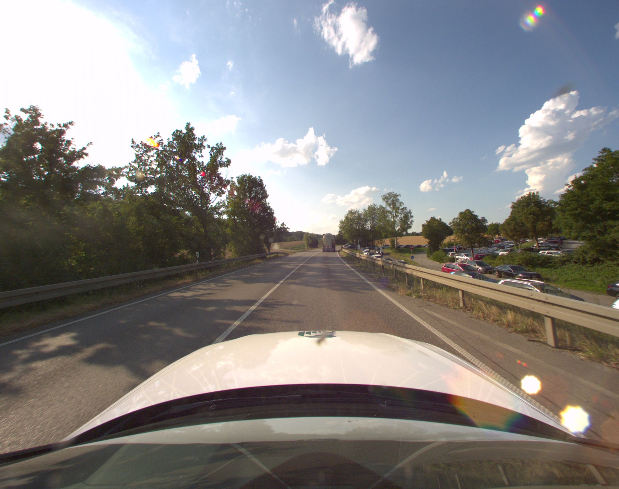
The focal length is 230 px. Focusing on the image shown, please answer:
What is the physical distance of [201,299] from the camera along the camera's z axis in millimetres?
6757

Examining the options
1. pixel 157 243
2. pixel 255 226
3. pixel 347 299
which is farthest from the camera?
pixel 255 226

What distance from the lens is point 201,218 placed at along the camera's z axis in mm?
18583

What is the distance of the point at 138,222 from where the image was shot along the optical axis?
13593 millimetres

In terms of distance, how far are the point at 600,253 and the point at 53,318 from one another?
40.3 m

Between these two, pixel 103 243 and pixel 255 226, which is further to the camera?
pixel 255 226

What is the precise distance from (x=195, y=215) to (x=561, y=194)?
39.6 m

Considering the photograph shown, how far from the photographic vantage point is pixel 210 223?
788 inches

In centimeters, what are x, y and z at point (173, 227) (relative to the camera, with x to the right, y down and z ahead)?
(-976, -105, 1610)

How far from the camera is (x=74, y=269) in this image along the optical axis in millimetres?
8774

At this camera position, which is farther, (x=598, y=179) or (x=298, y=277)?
(x=598, y=179)

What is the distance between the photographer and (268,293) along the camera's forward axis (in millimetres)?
7299

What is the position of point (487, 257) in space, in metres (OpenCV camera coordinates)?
(26.01, 2.13, 34.69)

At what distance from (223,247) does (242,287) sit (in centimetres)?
1366

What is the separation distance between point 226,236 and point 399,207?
48236 millimetres

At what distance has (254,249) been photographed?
28724 millimetres

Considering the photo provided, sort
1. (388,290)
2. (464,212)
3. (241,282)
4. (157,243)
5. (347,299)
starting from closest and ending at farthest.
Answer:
(347,299) < (388,290) < (241,282) < (157,243) < (464,212)

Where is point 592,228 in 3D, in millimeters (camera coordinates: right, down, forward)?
(29554, -1543, 24588)

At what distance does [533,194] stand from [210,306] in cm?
6556

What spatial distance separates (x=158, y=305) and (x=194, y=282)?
13.6 ft

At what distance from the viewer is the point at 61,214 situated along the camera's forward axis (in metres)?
10.2

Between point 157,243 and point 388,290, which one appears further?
point 157,243

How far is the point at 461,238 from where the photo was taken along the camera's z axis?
36.3 metres
